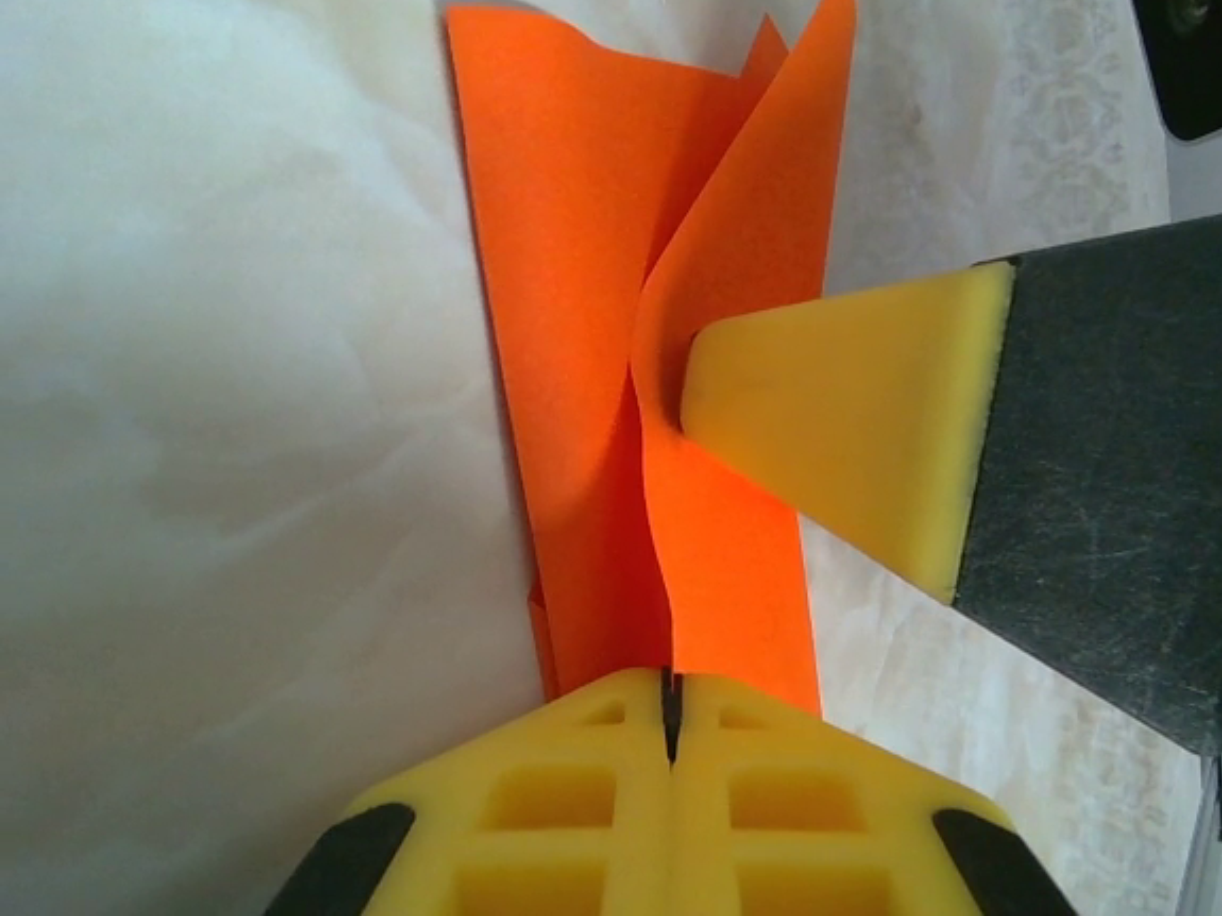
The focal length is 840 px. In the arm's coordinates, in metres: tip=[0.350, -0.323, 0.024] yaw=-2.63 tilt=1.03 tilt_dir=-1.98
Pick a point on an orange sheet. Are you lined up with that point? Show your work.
Orange sheet: at (653, 194)
Spot straight below the gripper: (605, 704)
Offset right in the image ~ 0.003 m
Offset up in the image ~ 0.063 m
Image right, in the arm's axes = (cos(yaw), sin(yaw)) = (cos(-2.63), sin(-2.63)) = (-0.872, -0.490)
Image up, in the arm's axes = (-sin(yaw), cos(yaw)) = (0.490, -0.872)
Move = offset right * image right + offset up * image up = 0.003 * (-0.872, -0.490) + 0.063 * (0.490, -0.872) = (0.028, -0.056) m
New position = tip + move = (0.350, -0.323) + (0.028, -0.056) = (0.378, -0.379) m
Length of the move = sqrt(0.028**2 + (-0.056)**2) = 0.063 m
Lined up (within 0.02 m)? 0.063 >= 0.02, so no
